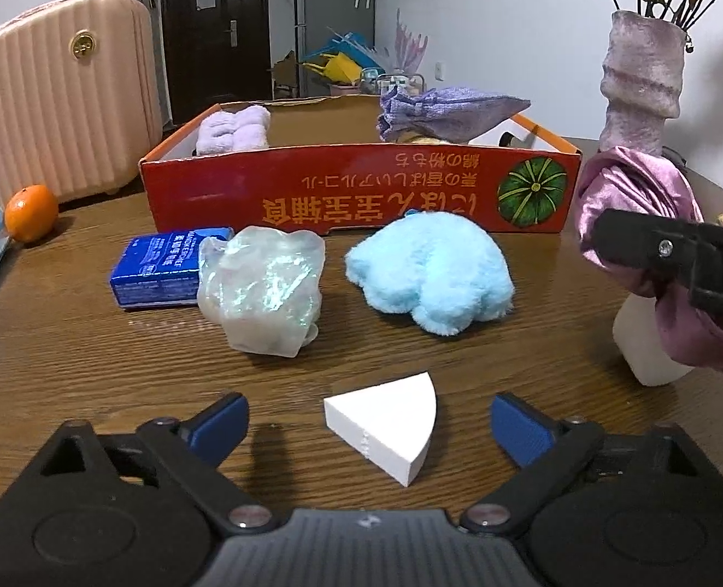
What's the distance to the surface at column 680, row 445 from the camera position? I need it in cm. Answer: Around 7.1cm.
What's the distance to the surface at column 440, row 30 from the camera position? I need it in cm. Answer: Around 151.8cm.
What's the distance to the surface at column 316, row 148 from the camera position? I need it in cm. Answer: Around 24.8cm.
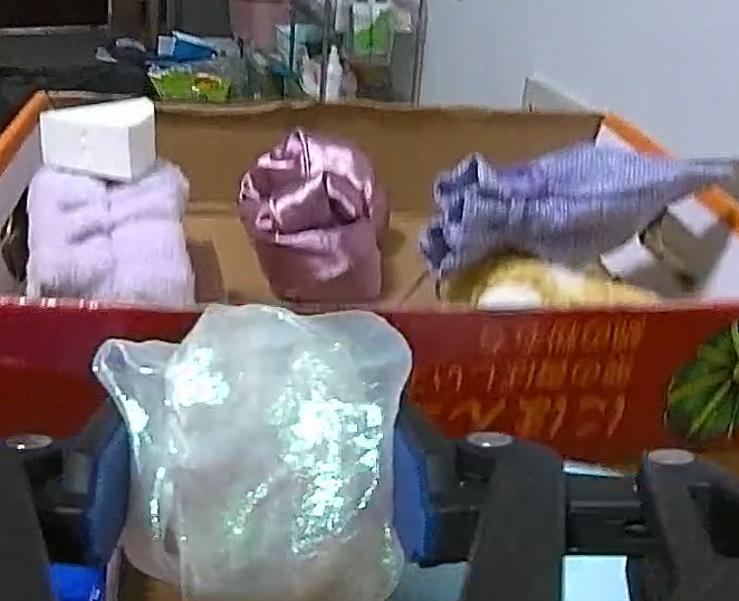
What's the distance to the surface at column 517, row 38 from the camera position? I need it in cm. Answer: Around 153.3cm.
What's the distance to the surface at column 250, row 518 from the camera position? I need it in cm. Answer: Around 12.3cm.
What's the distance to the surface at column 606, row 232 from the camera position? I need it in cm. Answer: Around 30.1cm.
